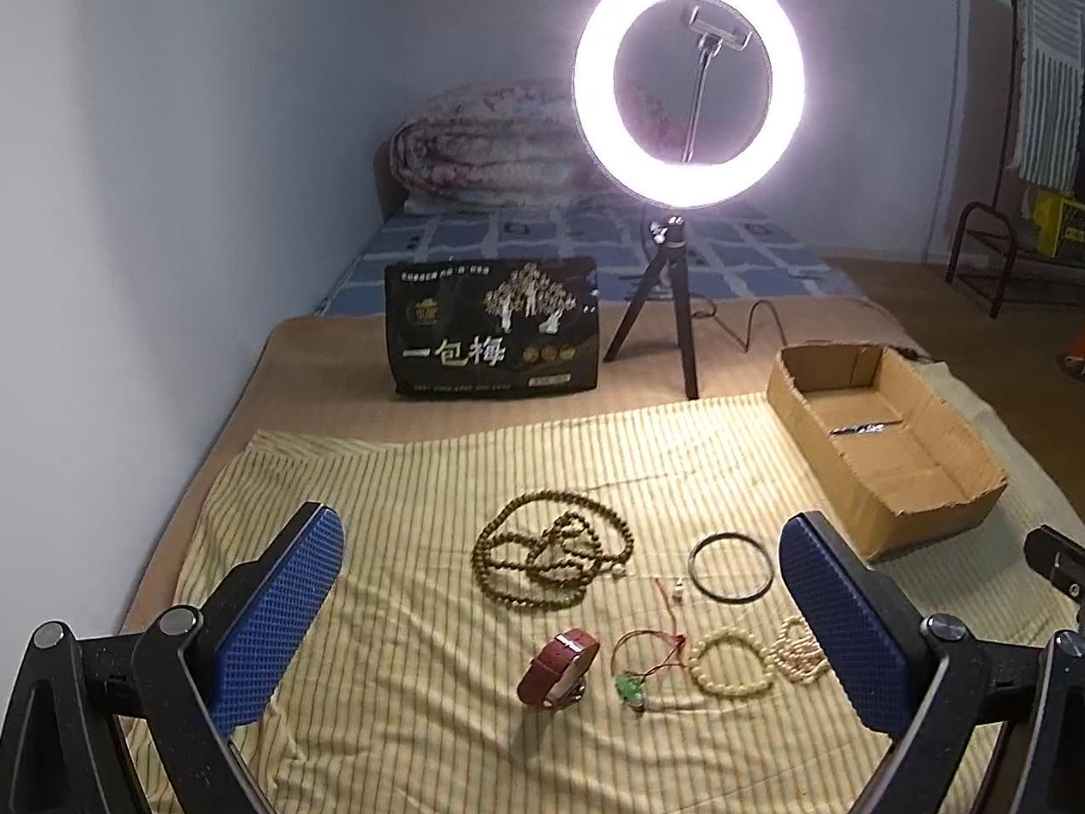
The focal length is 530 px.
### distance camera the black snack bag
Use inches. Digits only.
22

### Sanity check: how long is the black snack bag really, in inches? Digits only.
9

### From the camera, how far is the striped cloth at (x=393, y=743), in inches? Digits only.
10

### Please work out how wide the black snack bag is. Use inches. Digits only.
6

